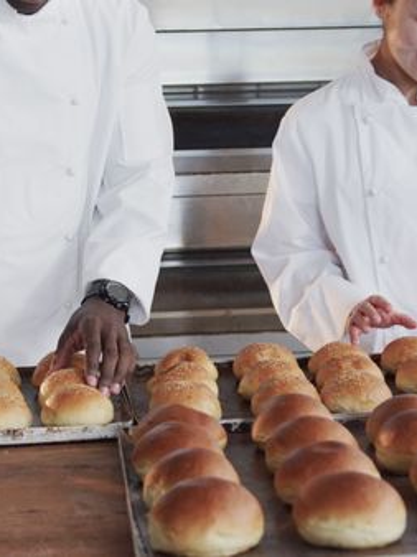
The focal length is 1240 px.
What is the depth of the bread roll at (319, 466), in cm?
156.7
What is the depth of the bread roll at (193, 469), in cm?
156.7
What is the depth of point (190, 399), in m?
2.006
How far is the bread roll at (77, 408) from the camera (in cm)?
197.5
